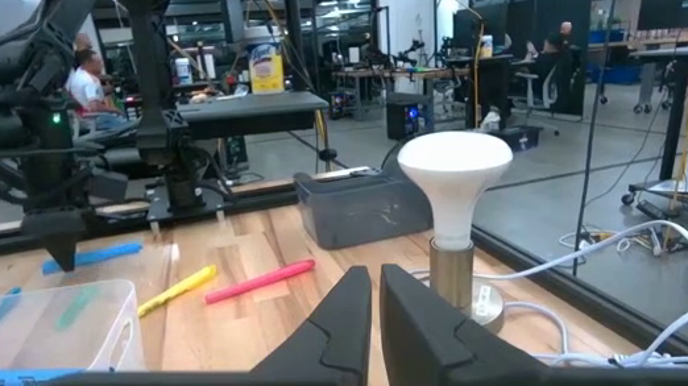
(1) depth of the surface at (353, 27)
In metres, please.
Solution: 5.10 metres
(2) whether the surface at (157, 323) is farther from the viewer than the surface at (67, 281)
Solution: No
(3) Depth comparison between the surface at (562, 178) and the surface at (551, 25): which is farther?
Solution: The surface at (551, 25)
